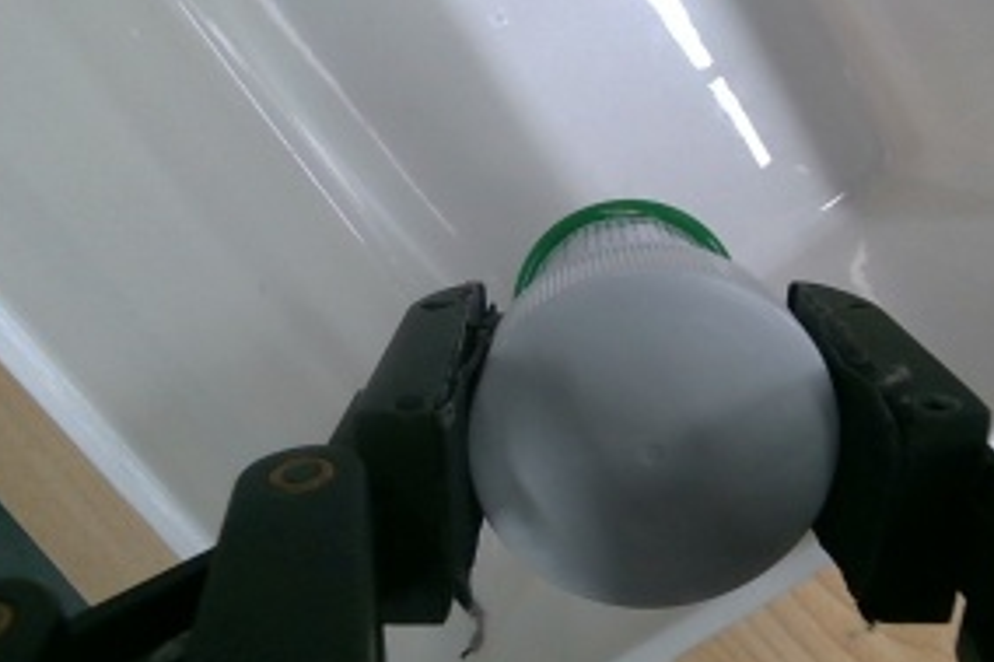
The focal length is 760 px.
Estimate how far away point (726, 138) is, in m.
0.226
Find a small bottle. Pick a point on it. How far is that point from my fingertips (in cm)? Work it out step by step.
Where the fingertips would meet: at (636, 348), depth ≈ 11.2 cm
Small bottle: at (652, 422), depth ≈ 8.1 cm
Ahead = object depth − fingertip depth = 8.1 − 11.2 = -3.1 cm
Right of the fingertips ≈ -0.1 cm
Down from the fingertips ≈ 0.6 cm
Straight-line distance = √(ahead² + right² + down²) = √((-3.1)² + (-0.1)² + 0.6²) = 3.2 cm
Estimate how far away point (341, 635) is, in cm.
5.2
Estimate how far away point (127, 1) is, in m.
0.219
